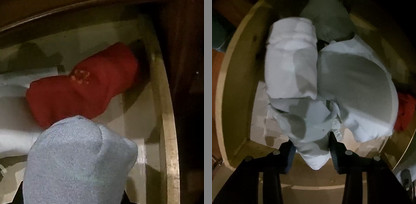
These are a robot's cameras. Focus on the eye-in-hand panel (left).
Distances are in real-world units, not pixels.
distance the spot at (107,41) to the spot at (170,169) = 8.0 inches.
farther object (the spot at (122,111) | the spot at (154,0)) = The spot at (122,111).
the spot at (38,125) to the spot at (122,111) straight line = 4.0 inches.
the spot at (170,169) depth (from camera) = 6.0 inches.
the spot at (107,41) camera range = 11.6 inches.
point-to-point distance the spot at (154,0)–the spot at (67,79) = 4.5 inches.
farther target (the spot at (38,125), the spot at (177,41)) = The spot at (38,125).
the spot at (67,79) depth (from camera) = 8.1 inches.
